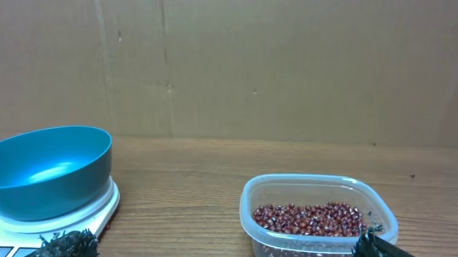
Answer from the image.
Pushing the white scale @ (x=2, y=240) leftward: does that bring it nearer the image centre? no
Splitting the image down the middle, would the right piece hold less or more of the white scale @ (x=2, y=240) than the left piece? less
